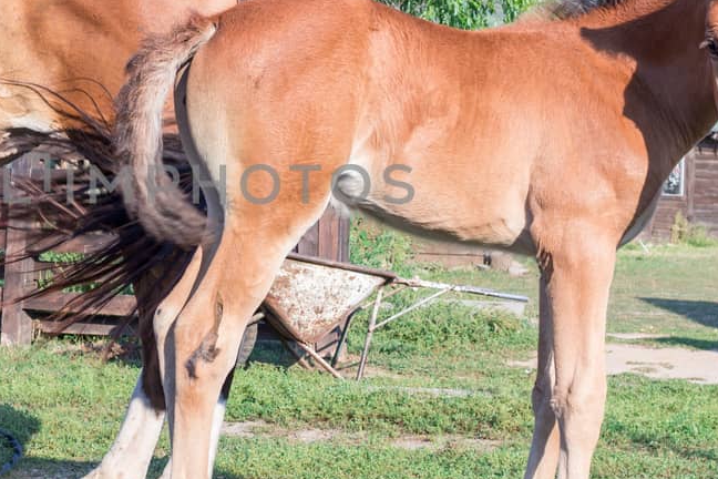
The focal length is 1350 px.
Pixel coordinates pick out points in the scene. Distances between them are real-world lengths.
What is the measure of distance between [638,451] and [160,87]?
13.0 ft

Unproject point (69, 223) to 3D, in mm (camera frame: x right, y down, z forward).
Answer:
(-1106, -59, 5074)

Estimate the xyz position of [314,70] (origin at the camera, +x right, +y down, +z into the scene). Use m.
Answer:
(-0.13, -0.50, 3.99)

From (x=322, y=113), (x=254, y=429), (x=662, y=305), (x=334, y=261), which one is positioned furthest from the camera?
(x=662, y=305)

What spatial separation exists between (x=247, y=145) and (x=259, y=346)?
6.55 meters

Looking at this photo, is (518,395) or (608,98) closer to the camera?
(608,98)

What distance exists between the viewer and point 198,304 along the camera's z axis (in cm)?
404

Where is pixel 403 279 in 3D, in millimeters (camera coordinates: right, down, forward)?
(309, 286, 9821)

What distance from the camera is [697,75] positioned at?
166 inches

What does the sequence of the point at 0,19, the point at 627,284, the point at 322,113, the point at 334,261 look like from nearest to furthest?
the point at 322,113, the point at 0,19, the point at 334,261, the point at 627,284

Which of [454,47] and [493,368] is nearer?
[454,47]

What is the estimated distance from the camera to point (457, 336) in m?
11.4

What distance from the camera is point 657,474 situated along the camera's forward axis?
657 cm

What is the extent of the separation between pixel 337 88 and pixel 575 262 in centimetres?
85

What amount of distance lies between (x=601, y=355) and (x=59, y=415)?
422cm

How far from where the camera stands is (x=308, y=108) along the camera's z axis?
13.0 feet

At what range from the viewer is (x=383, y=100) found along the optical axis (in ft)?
13.6

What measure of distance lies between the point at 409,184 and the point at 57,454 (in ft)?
9.66

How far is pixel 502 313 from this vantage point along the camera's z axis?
1225cm

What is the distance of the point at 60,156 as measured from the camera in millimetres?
5091

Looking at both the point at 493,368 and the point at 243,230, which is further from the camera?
the point at 493,368

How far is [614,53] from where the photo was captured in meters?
4.33

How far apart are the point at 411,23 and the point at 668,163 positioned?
34.9 inches
